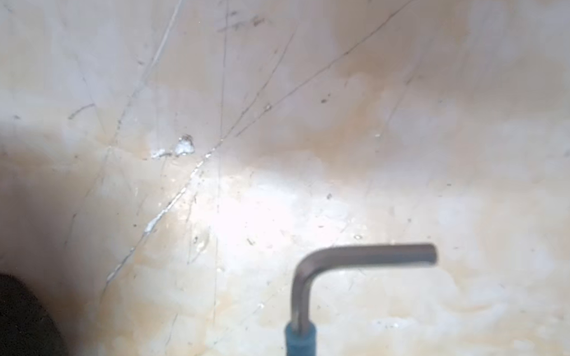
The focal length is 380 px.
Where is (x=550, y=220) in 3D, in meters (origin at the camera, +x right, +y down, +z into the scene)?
(0.104, 0.016, 0.144)

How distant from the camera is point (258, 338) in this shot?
164 millimetres

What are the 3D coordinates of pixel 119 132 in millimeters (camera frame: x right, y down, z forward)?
(-57, -14, 133)

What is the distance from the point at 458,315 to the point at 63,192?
0.17 meters

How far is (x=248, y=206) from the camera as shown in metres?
0.14

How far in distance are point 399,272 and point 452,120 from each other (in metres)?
0.06

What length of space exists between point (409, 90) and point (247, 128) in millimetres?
57

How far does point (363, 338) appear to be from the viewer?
6.47 inches

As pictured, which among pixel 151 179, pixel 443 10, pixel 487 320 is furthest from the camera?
pixel 487 320

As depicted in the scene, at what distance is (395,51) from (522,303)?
11.6 centimetres

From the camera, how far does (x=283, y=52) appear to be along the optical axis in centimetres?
12.4

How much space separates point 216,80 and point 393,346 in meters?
0.13

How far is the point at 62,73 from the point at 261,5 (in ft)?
0.22

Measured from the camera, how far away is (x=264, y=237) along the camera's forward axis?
0.15m

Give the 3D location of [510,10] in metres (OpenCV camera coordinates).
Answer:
(0.072, -0.049, 0.119)

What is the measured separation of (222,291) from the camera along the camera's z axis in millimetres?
155

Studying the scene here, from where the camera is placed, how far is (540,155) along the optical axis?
135 millimetres

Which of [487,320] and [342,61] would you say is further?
[487,320]

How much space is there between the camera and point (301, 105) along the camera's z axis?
12.9 centimetres

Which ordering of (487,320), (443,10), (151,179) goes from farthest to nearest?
1. (487,320)
2. (151,179)
3. (443,10)

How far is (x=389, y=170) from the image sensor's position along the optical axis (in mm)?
137

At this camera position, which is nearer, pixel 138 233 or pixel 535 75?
pixel 535 75

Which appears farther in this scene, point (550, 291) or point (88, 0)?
point (550, 291)
